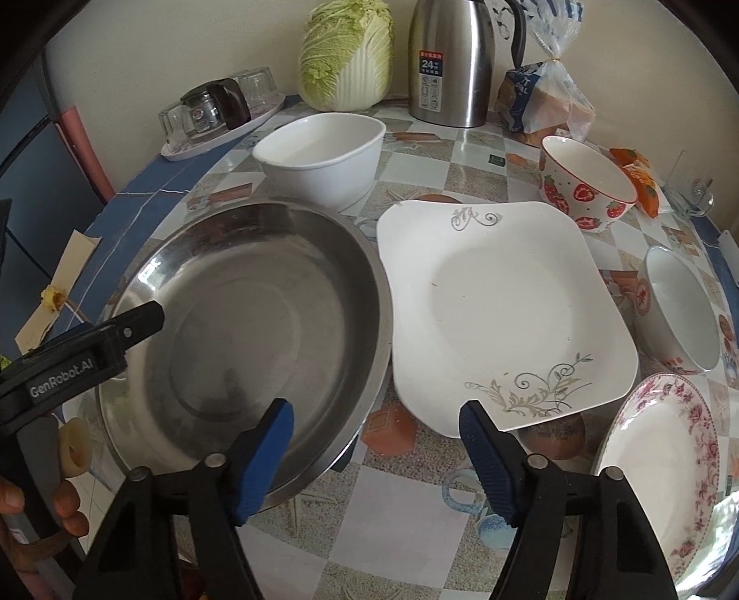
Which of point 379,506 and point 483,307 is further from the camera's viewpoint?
point 483,307

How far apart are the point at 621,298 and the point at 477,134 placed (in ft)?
0.945

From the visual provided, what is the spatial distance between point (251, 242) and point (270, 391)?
134 millimetres

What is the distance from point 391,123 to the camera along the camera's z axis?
36.4 centimetres

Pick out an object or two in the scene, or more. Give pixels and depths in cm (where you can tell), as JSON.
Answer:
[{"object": "strawberry bowl", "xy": [585, 192], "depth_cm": 18.2}, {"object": "wide steel basin", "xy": [238, 324], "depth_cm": 19.3}, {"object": "bagged loaf", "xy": [543, 103]}, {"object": "steel thermos", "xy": [454, 61]}, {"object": "small white bowl", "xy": [679, 314]}, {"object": "cabbage", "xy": [346, 56]}]

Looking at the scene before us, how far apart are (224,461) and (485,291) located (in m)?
0.179

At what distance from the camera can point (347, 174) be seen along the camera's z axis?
0.212m

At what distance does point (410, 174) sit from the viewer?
0.280 m

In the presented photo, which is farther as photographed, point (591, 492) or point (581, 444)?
point (581, 444)

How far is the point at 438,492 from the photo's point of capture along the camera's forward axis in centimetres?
12.5

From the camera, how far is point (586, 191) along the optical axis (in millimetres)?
181

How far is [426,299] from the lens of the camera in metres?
0.185

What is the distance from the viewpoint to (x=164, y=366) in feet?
0.581

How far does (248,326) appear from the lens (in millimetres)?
191

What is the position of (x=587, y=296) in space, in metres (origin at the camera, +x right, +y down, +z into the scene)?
(0.160, -0.007, 0.168)

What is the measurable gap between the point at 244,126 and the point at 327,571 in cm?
55.9

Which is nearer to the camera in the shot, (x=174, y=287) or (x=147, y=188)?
(x=174, y=287)

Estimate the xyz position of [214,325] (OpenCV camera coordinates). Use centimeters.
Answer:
(-11.7, 1.7, 19.4)
